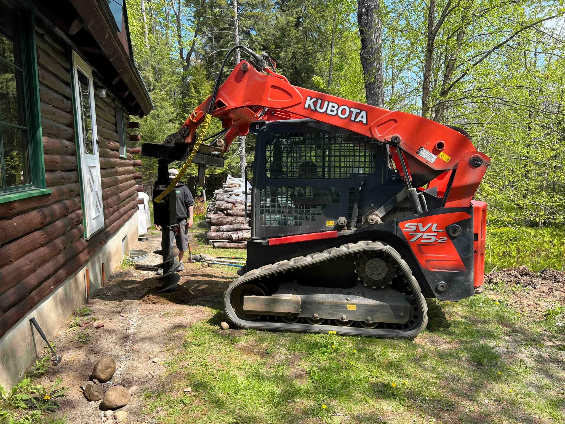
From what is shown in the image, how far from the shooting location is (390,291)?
13.6 ft

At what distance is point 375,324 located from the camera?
417cm

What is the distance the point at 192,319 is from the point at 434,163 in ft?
11.4

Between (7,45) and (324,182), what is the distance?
3.43 m

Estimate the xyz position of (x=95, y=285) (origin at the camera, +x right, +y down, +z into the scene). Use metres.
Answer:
(-2.90, 1.13, 5.62)

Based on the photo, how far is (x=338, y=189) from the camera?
434 centimetres

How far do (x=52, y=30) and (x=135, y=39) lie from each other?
55.2 ft

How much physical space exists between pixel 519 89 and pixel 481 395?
6584 mm

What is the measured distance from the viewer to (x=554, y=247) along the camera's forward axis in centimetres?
880

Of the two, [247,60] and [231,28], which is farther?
[231,28]

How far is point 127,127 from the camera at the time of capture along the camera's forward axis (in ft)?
33.2

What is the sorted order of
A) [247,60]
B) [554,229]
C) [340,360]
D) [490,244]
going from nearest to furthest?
[340,360] < [247,60] < [490,244] < [554,229]

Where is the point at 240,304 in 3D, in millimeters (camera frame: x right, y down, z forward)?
(-525, 1150, 4488)

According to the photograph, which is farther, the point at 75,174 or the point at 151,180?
the point at 151,180

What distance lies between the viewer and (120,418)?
8.95ft

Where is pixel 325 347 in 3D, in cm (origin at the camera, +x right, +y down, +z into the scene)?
(46, 144, 386)

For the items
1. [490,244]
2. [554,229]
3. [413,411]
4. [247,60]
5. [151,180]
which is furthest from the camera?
[151,180]

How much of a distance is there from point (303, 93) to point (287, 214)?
4.73ft

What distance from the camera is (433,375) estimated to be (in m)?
3.39

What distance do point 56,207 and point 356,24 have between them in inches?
539

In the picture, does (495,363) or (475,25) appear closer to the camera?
(495,363)

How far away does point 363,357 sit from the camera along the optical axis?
3662 mm

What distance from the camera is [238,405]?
293cm
